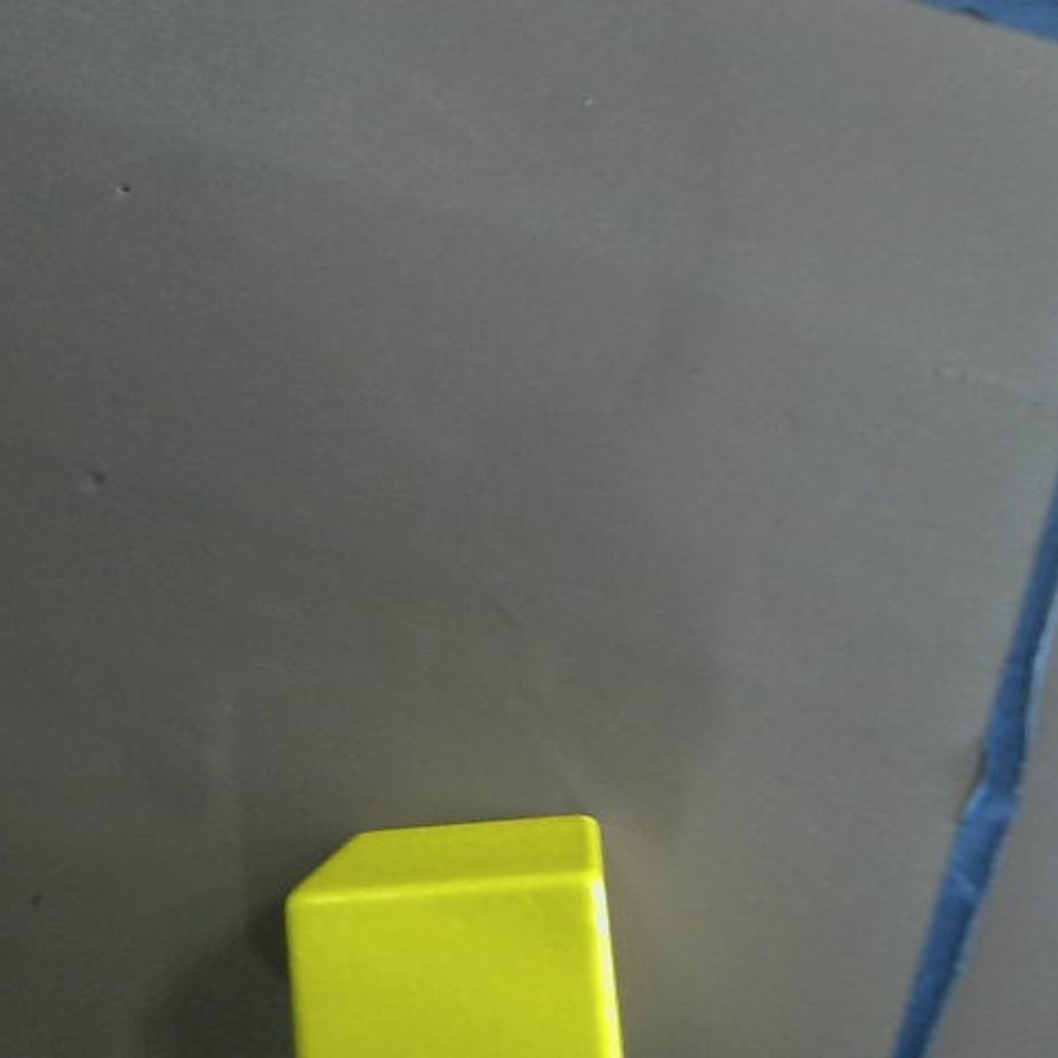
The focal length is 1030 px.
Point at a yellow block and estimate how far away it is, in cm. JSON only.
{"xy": [441, 942], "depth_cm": 16.0}
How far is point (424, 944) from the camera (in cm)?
16.0
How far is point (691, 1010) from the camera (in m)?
0.206
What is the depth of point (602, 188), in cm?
22.3
